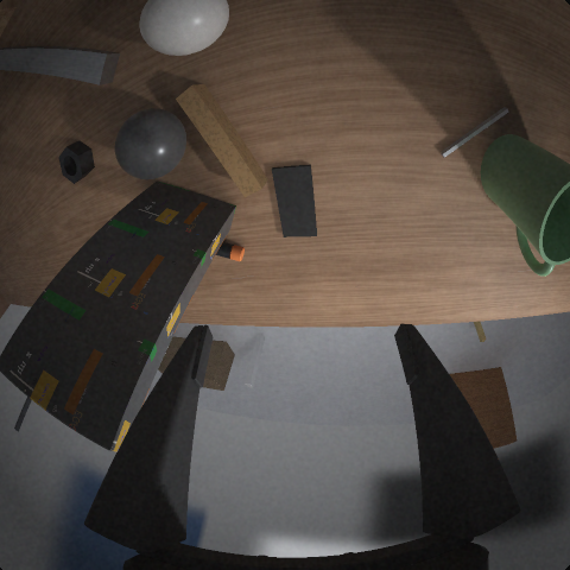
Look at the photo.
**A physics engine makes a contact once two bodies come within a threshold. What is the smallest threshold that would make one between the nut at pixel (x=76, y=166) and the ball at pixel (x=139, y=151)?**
8 centimeters

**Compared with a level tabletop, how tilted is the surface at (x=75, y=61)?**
0°

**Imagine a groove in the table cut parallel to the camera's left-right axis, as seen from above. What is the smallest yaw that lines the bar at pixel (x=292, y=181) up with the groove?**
82°

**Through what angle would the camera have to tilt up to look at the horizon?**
44°

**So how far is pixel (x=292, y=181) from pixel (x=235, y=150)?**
5 centimeters

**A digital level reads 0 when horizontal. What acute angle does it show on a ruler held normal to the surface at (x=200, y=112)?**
90°

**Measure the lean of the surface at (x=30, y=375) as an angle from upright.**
0°

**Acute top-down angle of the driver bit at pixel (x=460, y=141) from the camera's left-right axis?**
49°

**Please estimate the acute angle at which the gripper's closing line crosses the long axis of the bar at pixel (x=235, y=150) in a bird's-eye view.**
62°

